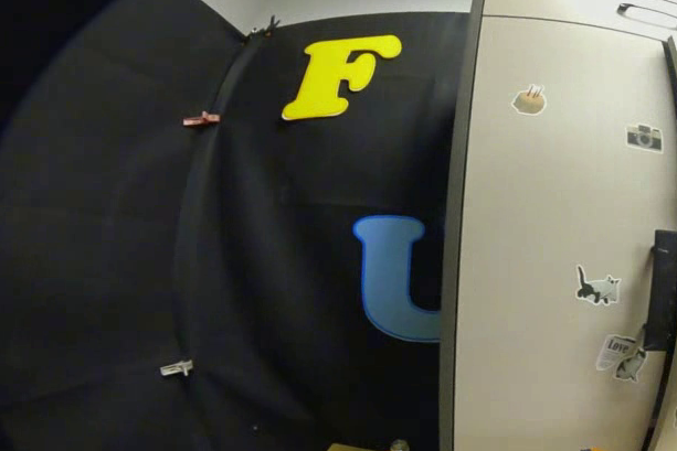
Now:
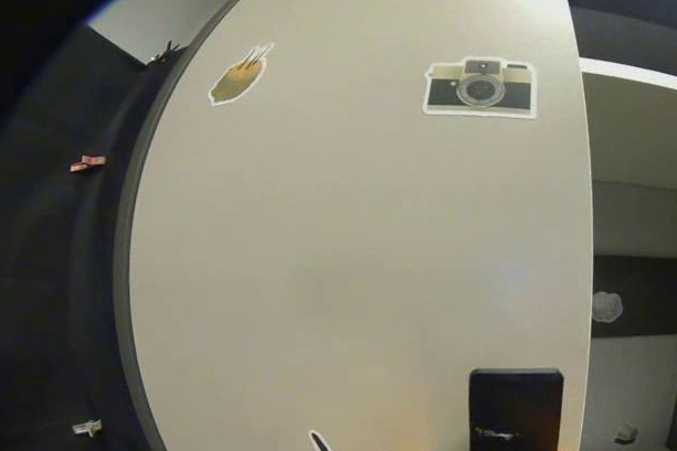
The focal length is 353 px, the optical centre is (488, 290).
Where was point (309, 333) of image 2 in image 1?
[587, 223]
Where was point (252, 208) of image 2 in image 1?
[560, 172]
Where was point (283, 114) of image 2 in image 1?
[567, 133]
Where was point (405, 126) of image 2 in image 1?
[621, 152]
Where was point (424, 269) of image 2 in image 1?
[630, 204]
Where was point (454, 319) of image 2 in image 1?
[639, 222]
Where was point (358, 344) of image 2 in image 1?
[606, 228]
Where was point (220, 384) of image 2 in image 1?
[532, 246]
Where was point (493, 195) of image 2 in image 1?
[651, 182]
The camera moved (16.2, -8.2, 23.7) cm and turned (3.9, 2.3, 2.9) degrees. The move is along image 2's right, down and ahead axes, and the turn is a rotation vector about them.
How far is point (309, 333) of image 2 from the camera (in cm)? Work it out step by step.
In image 1: (587, 223)
Lens distortion: too large to triangulate
Depth by eye ≈ 13.4 cm
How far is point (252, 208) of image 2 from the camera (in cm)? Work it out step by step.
In image 1: (560, 172)
Lens distortion: too large to triangulate
Depth by eye ≈ 13.0 cm
